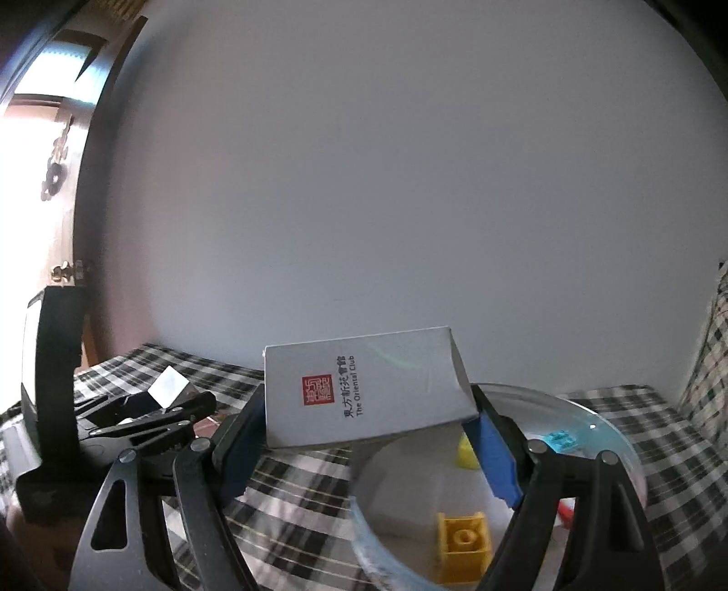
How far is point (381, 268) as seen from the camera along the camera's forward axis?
1.307 feet

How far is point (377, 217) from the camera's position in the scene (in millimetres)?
383

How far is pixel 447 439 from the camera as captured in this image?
28.9 centimetres

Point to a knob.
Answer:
(64,271)

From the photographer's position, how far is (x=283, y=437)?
0.085m

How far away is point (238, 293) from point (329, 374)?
425 millimetres

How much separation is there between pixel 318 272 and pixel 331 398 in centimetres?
34.4

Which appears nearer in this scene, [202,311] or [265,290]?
[265,290]

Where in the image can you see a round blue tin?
[610,437]

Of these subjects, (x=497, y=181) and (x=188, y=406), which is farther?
(x=497, y=181)

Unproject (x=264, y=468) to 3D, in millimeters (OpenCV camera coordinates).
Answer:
(-107, 162, 245)

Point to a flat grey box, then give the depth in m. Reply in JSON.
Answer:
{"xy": [364, 393], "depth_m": 0.096}

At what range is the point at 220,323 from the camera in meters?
0.484

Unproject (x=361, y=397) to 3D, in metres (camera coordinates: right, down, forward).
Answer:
(-0.002, 0.029, 0.095)

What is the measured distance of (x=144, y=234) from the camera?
19.57 inches

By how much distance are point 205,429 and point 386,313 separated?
0.962 feet

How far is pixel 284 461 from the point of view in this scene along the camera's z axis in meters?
0.260

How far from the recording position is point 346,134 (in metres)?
0.361

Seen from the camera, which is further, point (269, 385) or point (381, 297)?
point (381, 297)

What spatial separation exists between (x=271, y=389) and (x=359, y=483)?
163 millimetres
